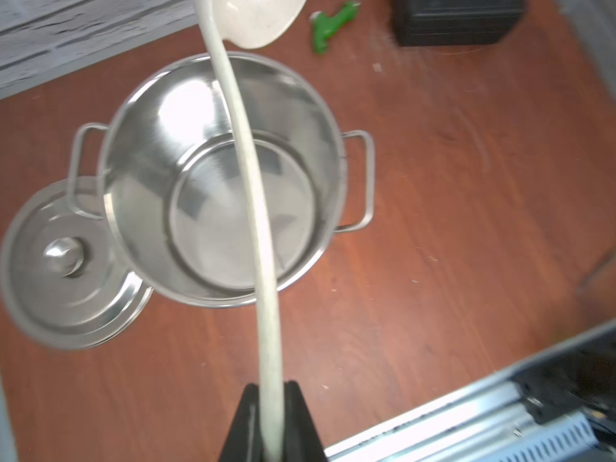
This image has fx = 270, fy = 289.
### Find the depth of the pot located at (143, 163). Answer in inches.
12.5

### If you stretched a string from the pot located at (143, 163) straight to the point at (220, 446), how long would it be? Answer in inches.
15.8

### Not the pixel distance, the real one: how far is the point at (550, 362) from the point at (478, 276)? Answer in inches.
5.9

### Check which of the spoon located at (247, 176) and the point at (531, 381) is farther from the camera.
point at (531, 381)

